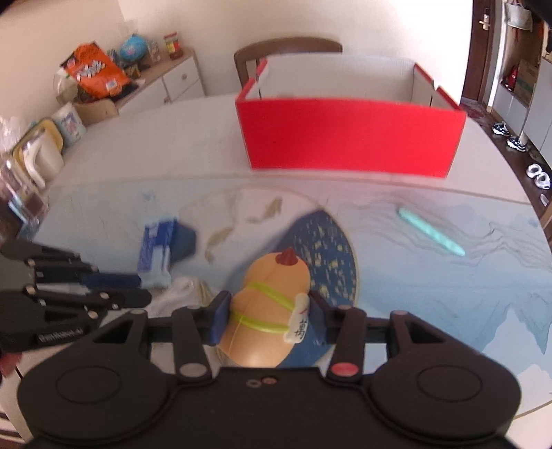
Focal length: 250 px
How do point (x=292, y=114) and point (x=234, y=92) compare, which is closer to the camera? Point (x=292, y=114), I think.
How do point (x=124, y=235) and point (x=111, y=153) compare, which is closer to the camera? Point (x=124, y=235), I think.
How do point (x=338, y=300) and point (x=348, y=242) compare, which is closer to the camera? Point (x=338, y=300), I think.
Find the distance between point (x=424, y=161) and the camera. I need it in centimetres. 28.2 centimeters from the camera.
How far is point (x=124, y=235) to point (x=348, y=242) in centimetres? I'd say 28.9 centimeters.
Find the distance between point (x=111, y=153) and point (x=234, y=92). I need it in centimetres. That's roughly 87.5 centimeters.
Measure how far point (x=338, y=300) and point (x=292, y=114) are from each other. I need it in centimetres. That's roughly 20.4 centimeters.
